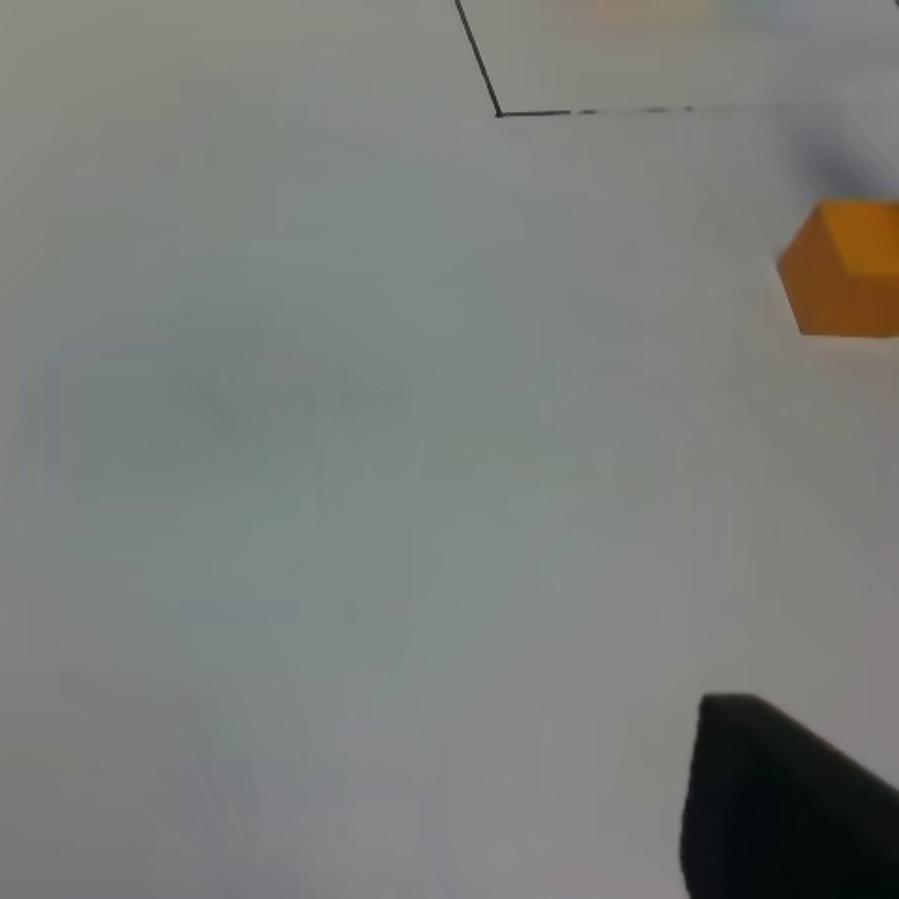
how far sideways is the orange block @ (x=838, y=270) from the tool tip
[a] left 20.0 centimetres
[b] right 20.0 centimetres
b
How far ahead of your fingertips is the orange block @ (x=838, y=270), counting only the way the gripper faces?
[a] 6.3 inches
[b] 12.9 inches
b
